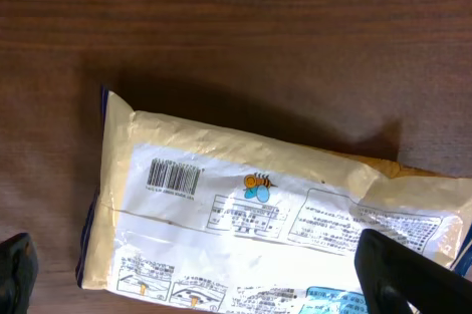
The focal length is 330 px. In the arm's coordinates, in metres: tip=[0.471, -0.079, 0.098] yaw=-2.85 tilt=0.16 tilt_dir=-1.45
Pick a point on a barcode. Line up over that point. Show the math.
Barcode: pixel (174, 177)
Spot straight below the gripper: (193, 160)
Error right in the image ≈ -0.009 m
Error up in the image ≈ -0.010 m
Image right, in the arm's axes = (cos(yaw), sin(yaw)) = (cos(-2.85), sin(-2.85)) = (-0.958, -0.287)
Image up, in the arm's axes = (-sin(yaw), cos(yaw)) = (0.287, -0.958)
Move = error right · image right + error up · image up = -0.009 · (-0.958, -0.287) + (-0.010) · (0.287, -0.958) = (0.006, 0.012) m
Goal = tip + move = (0.471, -0.079) + (0.006, 0.012) = (0.477, -0.067) m
Length of the move = √(0.006² + 0.012²) = 0.013 m
Already lined up (within 0.02 m)? 0.013 < 0.02, so yes
